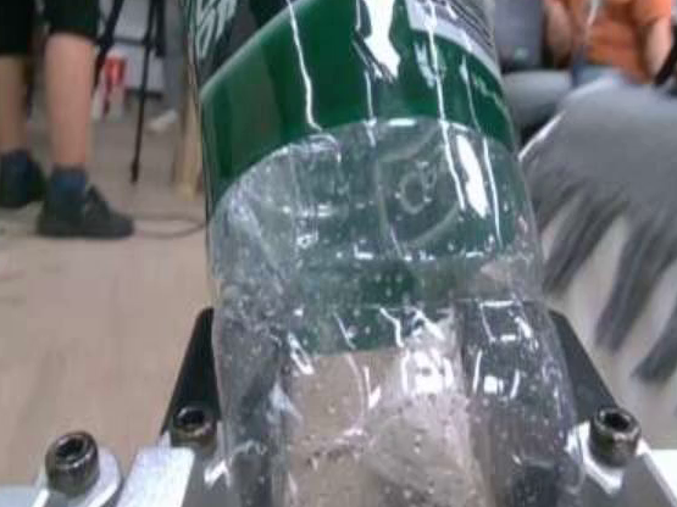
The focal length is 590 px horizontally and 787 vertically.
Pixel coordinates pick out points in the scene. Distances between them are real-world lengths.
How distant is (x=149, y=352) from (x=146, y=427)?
0.641 feet

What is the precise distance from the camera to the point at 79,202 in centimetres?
143.7

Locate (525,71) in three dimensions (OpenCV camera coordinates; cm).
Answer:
(55.1, -40.5, 179.9)

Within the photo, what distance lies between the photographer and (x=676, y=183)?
398 mm

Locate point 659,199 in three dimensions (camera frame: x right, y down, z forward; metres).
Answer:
(0.215, -0.027, 0.406)

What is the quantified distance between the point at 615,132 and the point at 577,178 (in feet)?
0.12

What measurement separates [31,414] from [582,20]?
185.4cm

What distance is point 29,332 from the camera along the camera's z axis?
1043mm

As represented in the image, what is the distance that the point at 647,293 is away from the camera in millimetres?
391

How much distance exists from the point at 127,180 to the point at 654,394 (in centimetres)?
174.7

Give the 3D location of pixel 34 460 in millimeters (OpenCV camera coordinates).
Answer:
(-408, 208, 771)

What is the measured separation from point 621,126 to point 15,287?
1.13 meters

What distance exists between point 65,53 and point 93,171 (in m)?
0.56

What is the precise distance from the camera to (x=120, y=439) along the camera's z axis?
0.85 meters

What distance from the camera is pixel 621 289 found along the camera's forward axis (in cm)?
41.0

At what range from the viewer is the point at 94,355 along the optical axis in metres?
1.02

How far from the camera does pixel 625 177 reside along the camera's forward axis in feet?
1.44

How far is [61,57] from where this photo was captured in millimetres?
1385
